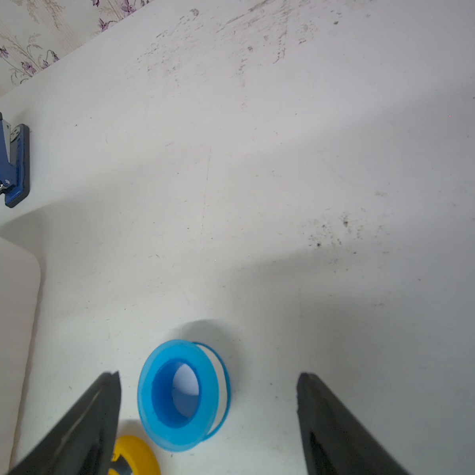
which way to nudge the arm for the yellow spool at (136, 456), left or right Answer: Left.
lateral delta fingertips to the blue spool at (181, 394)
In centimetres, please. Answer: Left 1.4 centimetres.
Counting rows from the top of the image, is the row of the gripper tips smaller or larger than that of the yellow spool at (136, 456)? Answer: Smaller.
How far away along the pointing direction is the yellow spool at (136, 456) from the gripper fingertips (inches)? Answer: 1.0 inches.
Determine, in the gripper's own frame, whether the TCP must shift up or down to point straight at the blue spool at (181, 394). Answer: Down.
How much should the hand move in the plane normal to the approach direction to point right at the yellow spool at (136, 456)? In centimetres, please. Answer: Left 4.1 centimetres, down 9.7 centimetres.
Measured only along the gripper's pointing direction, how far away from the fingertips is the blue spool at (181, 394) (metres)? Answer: 0.052 metres.
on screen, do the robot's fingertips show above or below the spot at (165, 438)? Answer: Above.
